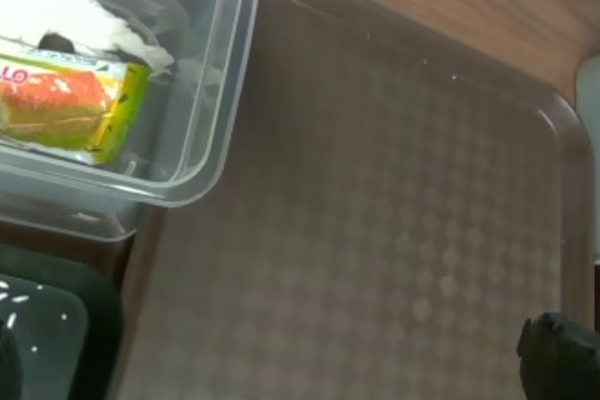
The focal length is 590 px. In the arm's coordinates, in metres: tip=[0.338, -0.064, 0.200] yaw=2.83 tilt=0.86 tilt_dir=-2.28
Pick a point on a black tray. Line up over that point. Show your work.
Black tray: pixel (73, 339)
Going straight down, the gripper lands at: (84, 335)
Gap right in the image ≈ -0.005 m
Gap up in the image ≈ -0.002 m
Image right, in the arm's axes = (cos(yaw), sin(yaw)) = (cos(2.83), sin(2.83)) = (-0.952, 0.307)
Image up, in the arm's axes = (-sin(yaw), cos(yaw)) = (-0.307, -0.952)
Move = gap right · image right + gap up · image up = -0.005 · (-0.952, 0.307) + (-0.002) · (-0.307, -0.952) = (0.005, 0.000) m
Target = tip + move = (0.338, -0.064) + (0.005, 0.000) = (0.343, -0.064) m
Distance to move = √(0.005² + 0.000²) = 0.005 m
Lined up to begin with (within 0.02 m)? 0.005 < 0.02, so yes
